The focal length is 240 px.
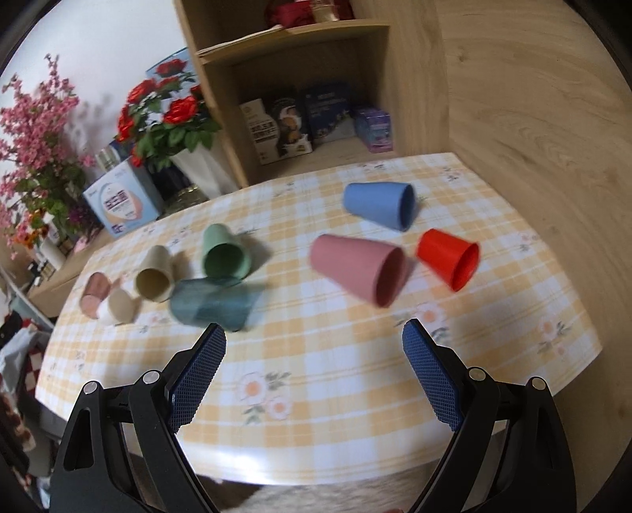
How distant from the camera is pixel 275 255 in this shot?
15.19 inches

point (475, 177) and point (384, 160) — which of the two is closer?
point (475, 177)

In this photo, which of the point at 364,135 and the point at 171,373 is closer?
the point at 171,373

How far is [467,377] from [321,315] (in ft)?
0.754

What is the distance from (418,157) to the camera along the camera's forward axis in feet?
1.734

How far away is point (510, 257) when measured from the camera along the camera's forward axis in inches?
10.75

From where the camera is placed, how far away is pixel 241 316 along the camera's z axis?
0.296 metres

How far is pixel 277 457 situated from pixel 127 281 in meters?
0.497

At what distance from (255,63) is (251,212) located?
579mm

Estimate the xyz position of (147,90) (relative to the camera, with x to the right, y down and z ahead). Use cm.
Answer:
(-34.1, -35.6, 32.1)

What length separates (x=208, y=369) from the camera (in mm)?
91

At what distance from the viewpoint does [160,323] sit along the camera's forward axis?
0.335 metres

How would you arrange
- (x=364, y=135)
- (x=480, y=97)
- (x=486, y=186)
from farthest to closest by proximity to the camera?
(x=364, y=135), (x=486, y=186), (x=480, y=97)

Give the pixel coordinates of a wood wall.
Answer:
(533,98)

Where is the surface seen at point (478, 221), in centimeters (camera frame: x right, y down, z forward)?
(27.9, -6.8, 33.7)

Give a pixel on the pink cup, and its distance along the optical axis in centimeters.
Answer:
[357, 268], 25.1 centimeters

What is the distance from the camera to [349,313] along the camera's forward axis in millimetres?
283

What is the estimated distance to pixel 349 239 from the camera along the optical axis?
0.281m

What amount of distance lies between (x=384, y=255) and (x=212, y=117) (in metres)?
0.480
